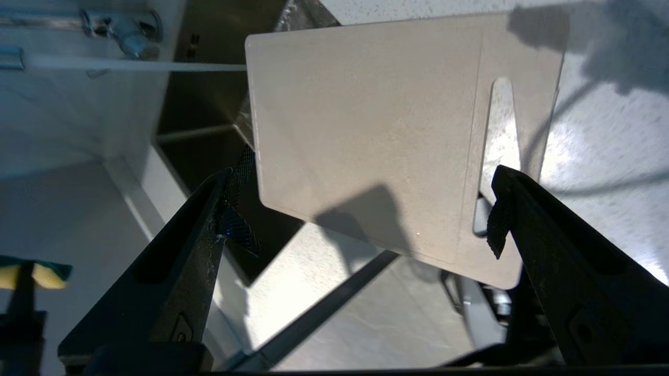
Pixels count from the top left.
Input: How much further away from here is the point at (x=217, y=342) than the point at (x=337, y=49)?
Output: 355mm
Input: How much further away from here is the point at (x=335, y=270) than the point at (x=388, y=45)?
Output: 155mm
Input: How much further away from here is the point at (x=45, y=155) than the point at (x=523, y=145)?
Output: 462mm
